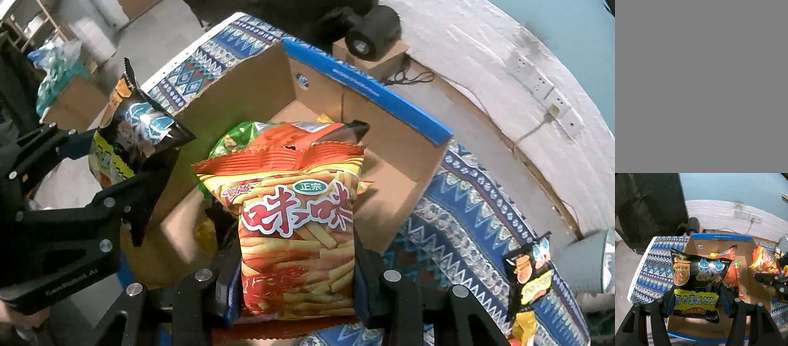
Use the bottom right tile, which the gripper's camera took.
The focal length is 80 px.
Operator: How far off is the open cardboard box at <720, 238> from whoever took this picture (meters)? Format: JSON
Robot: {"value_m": 0.274}
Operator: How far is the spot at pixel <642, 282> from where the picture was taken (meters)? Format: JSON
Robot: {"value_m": 0.291}
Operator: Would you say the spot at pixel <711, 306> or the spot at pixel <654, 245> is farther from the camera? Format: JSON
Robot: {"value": "spot at pixel <654, 245>"}
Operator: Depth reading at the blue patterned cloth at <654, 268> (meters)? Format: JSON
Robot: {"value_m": 0.334}
